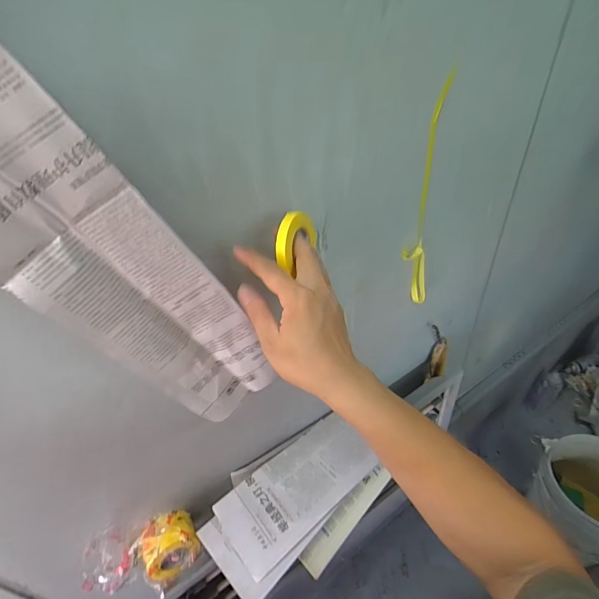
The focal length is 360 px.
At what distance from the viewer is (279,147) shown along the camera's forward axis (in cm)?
36.6

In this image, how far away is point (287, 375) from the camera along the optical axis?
0.330 meters

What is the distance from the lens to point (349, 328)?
1.981 feet

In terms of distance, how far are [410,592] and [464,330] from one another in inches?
38.84

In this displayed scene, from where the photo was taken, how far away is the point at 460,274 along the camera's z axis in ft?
2.445

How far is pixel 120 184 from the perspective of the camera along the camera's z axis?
0.293 metres

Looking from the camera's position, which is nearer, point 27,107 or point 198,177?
point 27,107

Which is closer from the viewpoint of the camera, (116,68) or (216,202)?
(116,68)

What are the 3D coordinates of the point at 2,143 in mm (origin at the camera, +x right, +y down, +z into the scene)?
(-204, -107, 250)

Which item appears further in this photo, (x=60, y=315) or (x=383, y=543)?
(x=383, y=543)

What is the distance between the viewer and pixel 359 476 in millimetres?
568

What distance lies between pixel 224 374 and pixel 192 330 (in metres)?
0.080

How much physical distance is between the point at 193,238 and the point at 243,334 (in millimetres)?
118

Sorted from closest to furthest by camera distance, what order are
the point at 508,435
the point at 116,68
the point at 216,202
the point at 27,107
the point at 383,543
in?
the point at 27,107, the point at 116,68, the point at 216,202, the point at 383,543, the point at 508,435

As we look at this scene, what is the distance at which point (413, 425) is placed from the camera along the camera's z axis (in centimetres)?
32.8

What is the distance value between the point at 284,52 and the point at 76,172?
213 millimetres

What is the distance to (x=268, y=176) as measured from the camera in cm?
37.4

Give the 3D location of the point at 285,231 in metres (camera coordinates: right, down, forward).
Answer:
(-0.014, -0.064, 0.346)

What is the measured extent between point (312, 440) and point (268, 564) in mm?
193

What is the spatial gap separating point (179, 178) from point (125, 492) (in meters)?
0.423

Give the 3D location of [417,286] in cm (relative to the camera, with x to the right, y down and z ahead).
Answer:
(20.4, -2.2, 62.7)

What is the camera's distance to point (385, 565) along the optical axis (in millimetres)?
1289

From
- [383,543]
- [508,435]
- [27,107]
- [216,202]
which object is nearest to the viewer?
[27,107]
